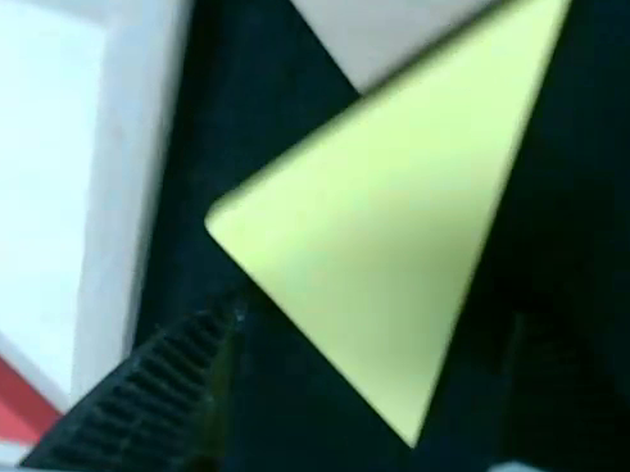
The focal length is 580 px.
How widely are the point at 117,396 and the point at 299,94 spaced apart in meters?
0.060

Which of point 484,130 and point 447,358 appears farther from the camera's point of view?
point 447,358

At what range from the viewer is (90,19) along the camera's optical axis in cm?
9.4

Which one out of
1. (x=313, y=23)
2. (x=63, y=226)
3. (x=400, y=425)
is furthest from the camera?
(x=400, y=425)

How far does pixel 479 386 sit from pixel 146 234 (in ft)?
0.264

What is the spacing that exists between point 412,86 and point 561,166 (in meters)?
0.033

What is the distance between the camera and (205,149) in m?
0.107

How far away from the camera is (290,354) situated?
0.131 metres

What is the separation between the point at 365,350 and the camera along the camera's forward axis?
0.411 ft

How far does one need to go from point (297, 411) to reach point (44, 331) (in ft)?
0.197

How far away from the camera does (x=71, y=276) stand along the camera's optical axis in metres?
0.121

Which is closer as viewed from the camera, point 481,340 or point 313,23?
point 313,23

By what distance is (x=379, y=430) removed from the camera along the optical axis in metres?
0.142

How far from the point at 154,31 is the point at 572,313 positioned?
98 mm

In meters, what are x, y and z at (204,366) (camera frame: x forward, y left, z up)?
(0.104, 0.020, -0.023)

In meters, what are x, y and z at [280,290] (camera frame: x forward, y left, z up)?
(0.118, 0.007, -0.011)

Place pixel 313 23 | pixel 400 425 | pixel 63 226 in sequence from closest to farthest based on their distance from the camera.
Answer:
pixel 313 23
pixel 63 226
pixel 400 425

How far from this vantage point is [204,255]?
0.119 m

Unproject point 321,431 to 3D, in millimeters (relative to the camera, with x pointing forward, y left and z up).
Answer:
(142, -2, -47)

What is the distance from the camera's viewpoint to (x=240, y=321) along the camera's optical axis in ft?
0.392

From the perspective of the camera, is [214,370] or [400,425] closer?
[214,370]

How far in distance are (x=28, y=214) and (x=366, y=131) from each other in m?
0.068

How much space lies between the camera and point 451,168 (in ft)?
0.339
